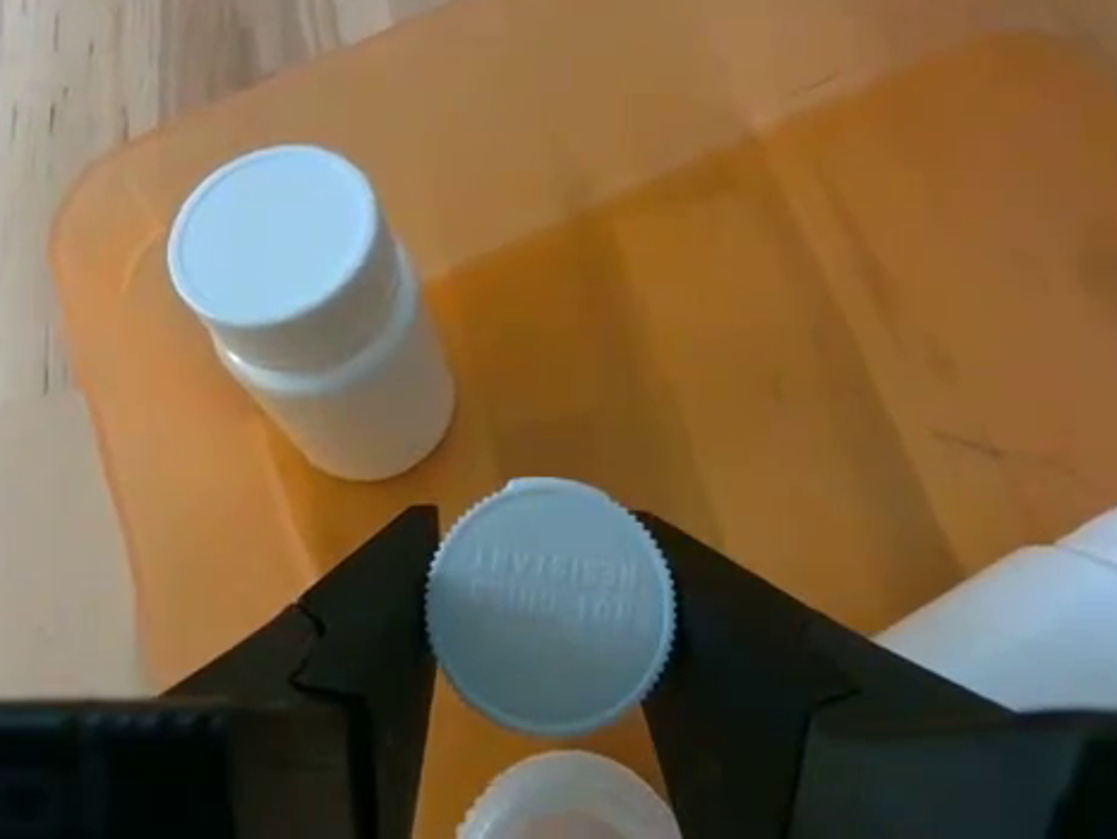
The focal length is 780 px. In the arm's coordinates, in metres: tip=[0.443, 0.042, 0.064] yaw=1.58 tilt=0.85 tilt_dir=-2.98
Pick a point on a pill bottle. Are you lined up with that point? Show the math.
Pill bottle: at (552, 607)
Going straight down, the gripper lands at: (540, 552)
Error right in the image ≈ 0.003 m
Error up in the image ≈ -0.014 m
Image right, in the arm's axes = (cos(yaw), sin(yaw)) = (cos(1.58), sin(1.58)) = (-0.009, 1.000)
Image up, in the arm's axes = (-sin(yaw), cos(yaw)) = (-1.000, -0.009)
Move = error right · image right + error up · image up = 0.003 · (-0.009, 1.000) + (-0.014) · (-1.000, -0.009) = (0.014, 0.003) m
New position = tip + move = (0.443, 0.042) + (0.014, 0.003) = (0.457, 0.045) m
Distance to move = √(0.014² + 0.003²) = 0.014 m
Lined up (within 0.02 m)? 0.014 < 0.02, so yes
